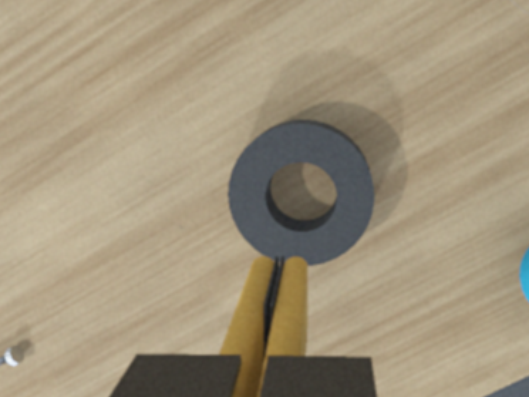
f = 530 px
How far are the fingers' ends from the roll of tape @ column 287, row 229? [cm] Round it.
around 11 cm
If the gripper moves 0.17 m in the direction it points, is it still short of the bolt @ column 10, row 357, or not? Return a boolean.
false
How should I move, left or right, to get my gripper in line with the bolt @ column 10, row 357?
left
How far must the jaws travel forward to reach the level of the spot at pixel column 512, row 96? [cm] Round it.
around 13 cm
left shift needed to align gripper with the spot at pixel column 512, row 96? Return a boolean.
false
